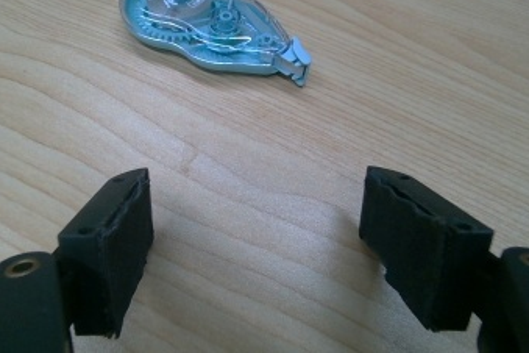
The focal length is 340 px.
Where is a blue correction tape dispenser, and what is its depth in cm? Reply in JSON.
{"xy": [189, 16], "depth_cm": 14.4}
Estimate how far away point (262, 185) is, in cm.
11.6
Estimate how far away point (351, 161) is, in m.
0.121
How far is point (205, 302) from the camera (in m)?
0.096
